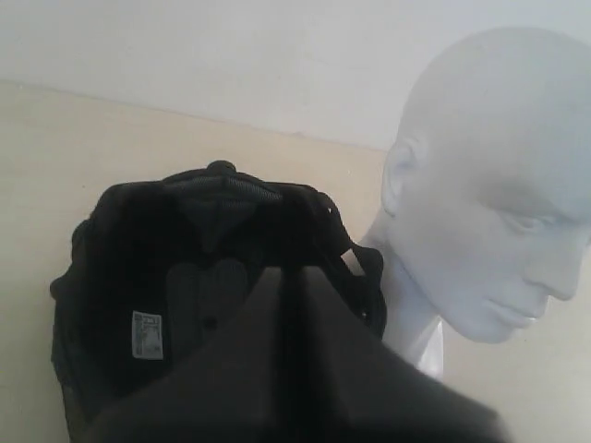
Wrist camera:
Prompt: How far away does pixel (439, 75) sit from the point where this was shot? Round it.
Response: 33cm

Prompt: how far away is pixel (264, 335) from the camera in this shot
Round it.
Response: 8cm

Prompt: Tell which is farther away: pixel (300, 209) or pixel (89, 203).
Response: pixel (89, 203)

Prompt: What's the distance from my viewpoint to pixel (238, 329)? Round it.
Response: 8cm

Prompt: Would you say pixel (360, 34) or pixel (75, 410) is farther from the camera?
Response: pixel (360, 34)

